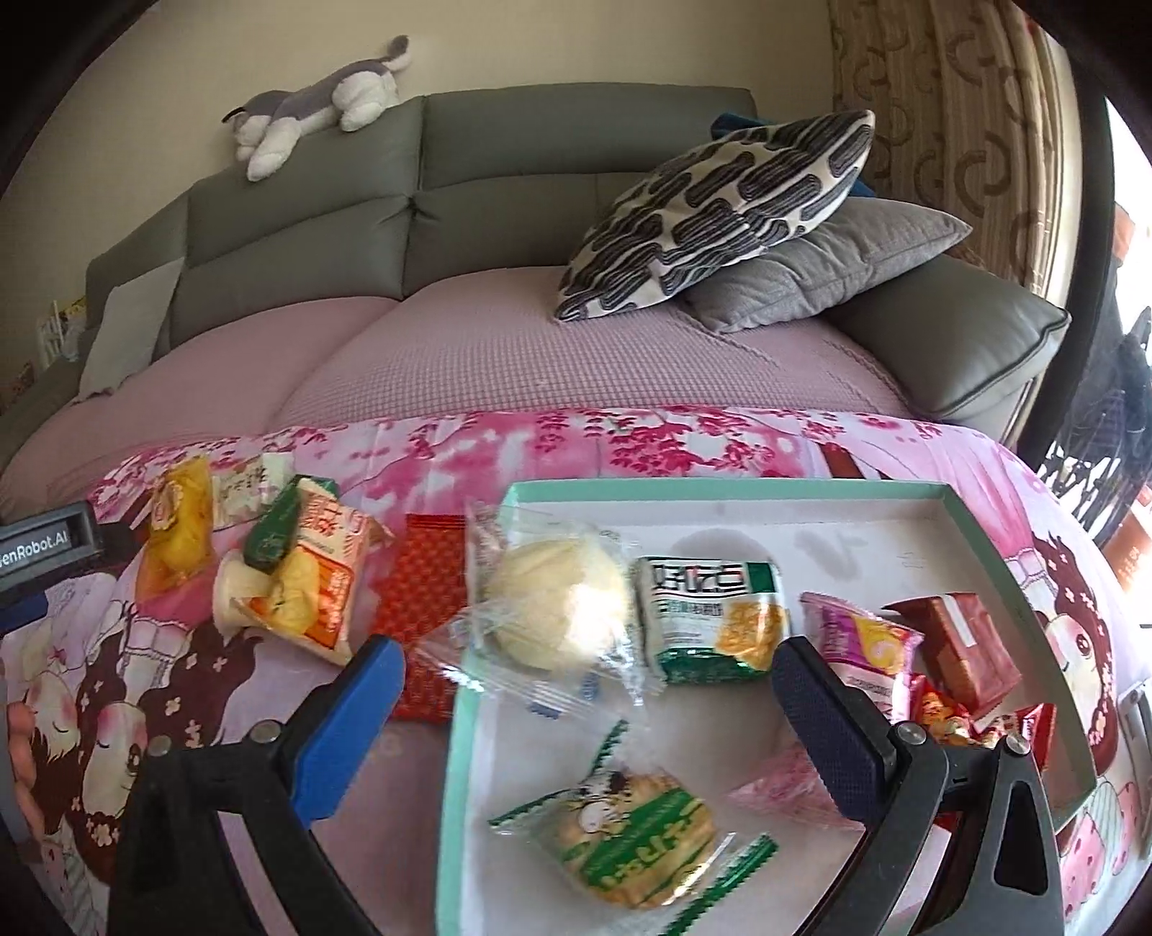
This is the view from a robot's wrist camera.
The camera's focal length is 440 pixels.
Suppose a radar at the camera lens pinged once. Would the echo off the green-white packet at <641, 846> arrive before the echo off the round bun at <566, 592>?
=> yes
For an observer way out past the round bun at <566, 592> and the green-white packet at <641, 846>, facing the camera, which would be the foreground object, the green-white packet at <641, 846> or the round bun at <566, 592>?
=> the round bun
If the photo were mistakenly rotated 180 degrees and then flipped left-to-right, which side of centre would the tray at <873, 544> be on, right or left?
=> right
